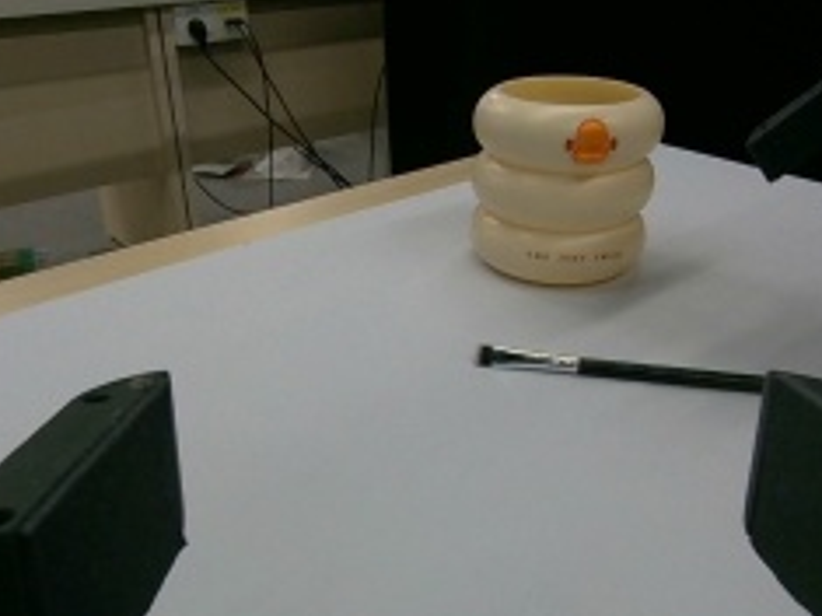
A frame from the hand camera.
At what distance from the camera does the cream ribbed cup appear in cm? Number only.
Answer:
39.7
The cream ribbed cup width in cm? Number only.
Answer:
9.7
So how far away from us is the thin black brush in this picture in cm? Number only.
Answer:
35.4
